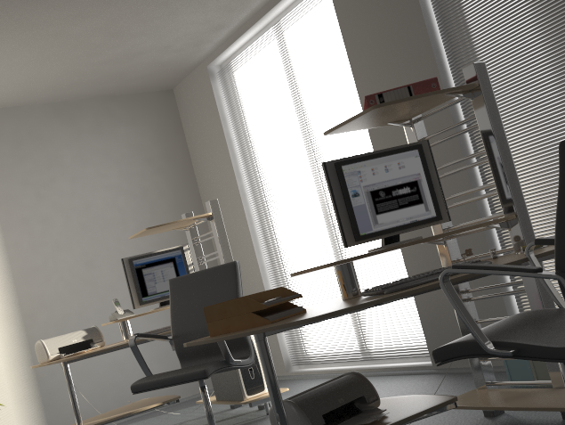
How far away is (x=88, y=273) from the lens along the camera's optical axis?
714 centimetres

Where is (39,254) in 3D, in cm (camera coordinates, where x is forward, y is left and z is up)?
(697, 216, -37)

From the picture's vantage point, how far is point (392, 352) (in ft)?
19.0

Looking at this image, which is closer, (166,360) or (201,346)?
(201,346)

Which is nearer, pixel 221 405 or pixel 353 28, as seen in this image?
pixel 353 28

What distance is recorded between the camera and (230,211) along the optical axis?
24.2 feet

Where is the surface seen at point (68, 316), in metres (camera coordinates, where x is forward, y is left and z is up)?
(6.98, 1.91, -0.93)

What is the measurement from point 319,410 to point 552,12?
98.4 inches

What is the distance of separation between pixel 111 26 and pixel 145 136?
1.97m

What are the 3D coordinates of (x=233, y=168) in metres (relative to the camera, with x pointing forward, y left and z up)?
(7.18, 0.45, 0.40)

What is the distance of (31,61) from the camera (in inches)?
241

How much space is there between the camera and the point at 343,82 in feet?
18.7

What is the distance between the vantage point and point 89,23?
5.66 metres

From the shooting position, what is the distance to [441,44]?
191 inches

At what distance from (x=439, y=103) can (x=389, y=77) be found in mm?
1645

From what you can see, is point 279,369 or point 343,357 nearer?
point 343,357

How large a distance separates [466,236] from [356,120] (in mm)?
1703

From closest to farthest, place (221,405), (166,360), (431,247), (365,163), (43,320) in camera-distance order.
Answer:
1. (365,163)
2. (431,247)
3. (221,405)
4. (43,320)
5. (166,360)

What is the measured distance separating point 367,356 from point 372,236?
2917mm

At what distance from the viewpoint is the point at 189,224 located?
610cm

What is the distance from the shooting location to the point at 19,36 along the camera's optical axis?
18.2 ft

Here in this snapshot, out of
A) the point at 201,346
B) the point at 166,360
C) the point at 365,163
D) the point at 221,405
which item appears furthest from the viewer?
the point at 166,360

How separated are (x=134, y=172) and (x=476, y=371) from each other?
15.2ft
